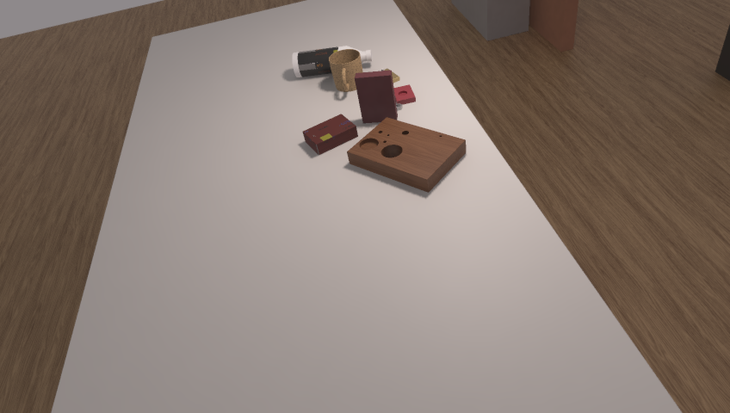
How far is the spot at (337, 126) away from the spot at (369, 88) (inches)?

4

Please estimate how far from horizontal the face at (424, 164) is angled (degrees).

0

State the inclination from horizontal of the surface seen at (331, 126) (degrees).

0

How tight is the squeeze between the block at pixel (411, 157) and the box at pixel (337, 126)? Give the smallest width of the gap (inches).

2

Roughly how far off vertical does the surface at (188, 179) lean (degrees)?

90

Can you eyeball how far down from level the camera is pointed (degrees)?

41

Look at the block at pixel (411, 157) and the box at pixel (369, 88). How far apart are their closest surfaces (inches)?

1

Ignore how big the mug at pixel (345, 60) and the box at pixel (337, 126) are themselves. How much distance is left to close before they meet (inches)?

4

